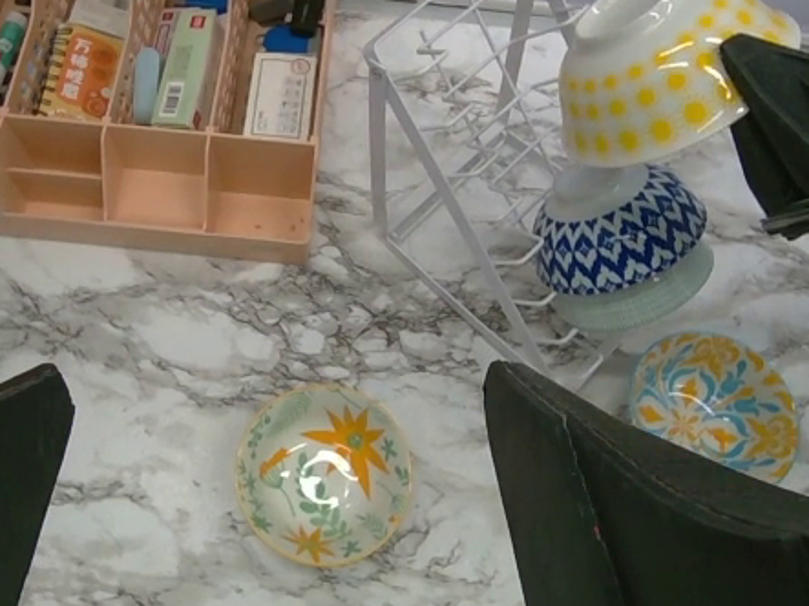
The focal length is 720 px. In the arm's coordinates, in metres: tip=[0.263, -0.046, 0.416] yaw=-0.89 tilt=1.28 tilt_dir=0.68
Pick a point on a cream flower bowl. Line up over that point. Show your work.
Cream flower bowl: at (647, 92)
Spot straight below the gripper: (288, 532)
Offset right in the picture ≈ 0.173 m
Offset up in the picture ≈ 0.179 m
Picture right, in the arm's axes = (cos(yaw), sin(yaw)) = (cos(-0.89), sin(-0.89)) = (0.629, -0.777)
Picture up, in the arm's axes = (-sin(yaw), cos(yaw)) = (0.777, 0.629)
Move = offset right × picture right + offset up × picture up = 0.173 × (0.629, -0.777) + 0.179 × (0.777, 0.629) = (0.248, -0.022) m
New position = tip + move = (0.263, -0.046) + (0.248, -0.022) = (0.511, -0.068) m
Length of the move = √(0.248² + (-0.022)²) = 0.249 m
Lined up before moving (within 0.02 m)? 0.249 ≥ 0.02, so no
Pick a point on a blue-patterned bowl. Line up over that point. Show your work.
Blue-patterned bowl: at (616, 229)
Spot straight below the gripper: (288, 532)
Offset right in the picture ≈ 0.206 m
Offset up in the picture ≈ 0.170 m
Picture right, in the arm's axes = (cos(yaw), sin(yaw)) = (cos(-0.89), sin(-0.89)) = (0.629, -0.777)
Picture up, in the arm's axes = (-sin(yaw), cos(yaw)) = (0.777, 0.629)
Move = offset right × picture right + offset up × picture up = 0.206 × (0.629, -0.777) + 0.170 × (0.777, 0.629) = (0.262, -0.053) m
New position = tip + move = (0.263, -0.046) + (0.262, -0.053) = (0.525, -0.099) m
Length of the move = √(0.262² + (-0.053)²) = 0.267 m
Lined up before moving (within 0.02 m)? 0.267 ≥ 0.02, so no
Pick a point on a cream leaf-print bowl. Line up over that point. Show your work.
Cream leaf-print bowl: at (324, 460)
Spot straight below the gripper: (288, 532)
Offset right in the picture ≈ 0.026 m
Offset up in the picture ≈ 0.052 m
Picture right, in the arm's axes = (cos(yaw), sin(yaw)) = (cos(-0.89), sin(-0.89)) = (0.629, -0.777)
Picture up, in the arm's axes = (-sin(yaw), cos(yaw)) = (0.777, 0.629)
Move = offset right × picture right + offset up × picture up = 0.026 × (0.629, -0.777) + 0.052 × (0.777, 0.629) = (0.057, 0.013) m
New position = tip + move = (0.263, -0.046) + (0.057, 0.013) = (0.320, -0.033) m
Length of the move = √(0.057² + 0.013²) = 0.058 m
Lined up before moving (within 0.02 m)? 0.058 ≥ 0.02, so no
